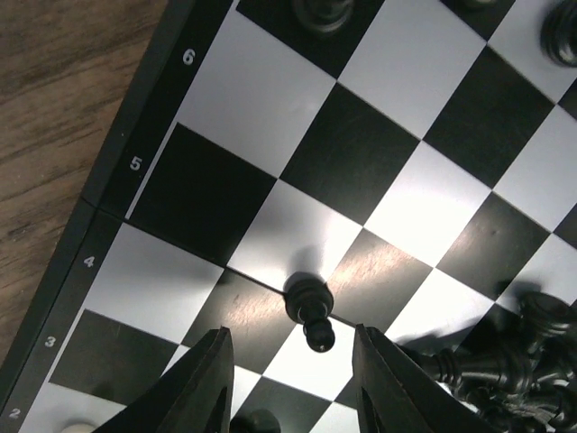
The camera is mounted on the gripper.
Operator: To aim at the board at pixel x=389, y=158, where should the TCP go, across and up or down (centimeters)?
Robot: Right: 2.9 cm, up: 4.3 cm
Operator: lateral offset of the small black pawn at pixel x=309, y=301 from the end effector's fingertips. Answer in centimeters.
Robot: Right: 0.5 cm
Operator: With 6 cm more along my pointing direction, would I still be short of the board at pixel x=389, y=158? (yes/no)
Robot: No
Operator: How far is the small black pawn at pixel x=309, y=301 in front of your fingers, counting only the gripper's forward direction (centimeters)?
Robot: 2.0 cm
